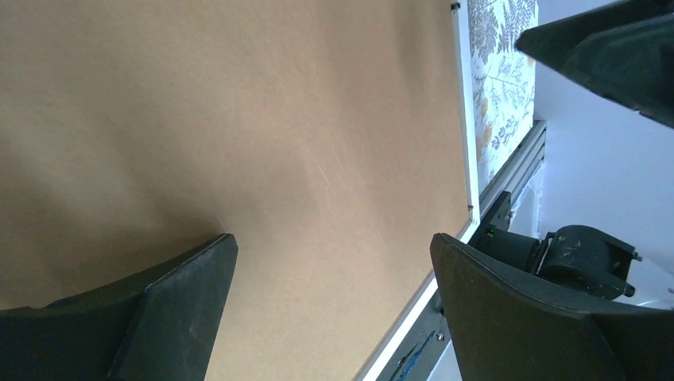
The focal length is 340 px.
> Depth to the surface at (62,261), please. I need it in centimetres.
10.7 cm
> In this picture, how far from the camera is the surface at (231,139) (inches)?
5.7 in
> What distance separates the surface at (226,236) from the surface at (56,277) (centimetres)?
5.5 cm
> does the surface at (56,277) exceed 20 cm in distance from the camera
no
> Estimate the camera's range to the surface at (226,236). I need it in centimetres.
13.9 cm
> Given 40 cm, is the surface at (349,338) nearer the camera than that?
yes
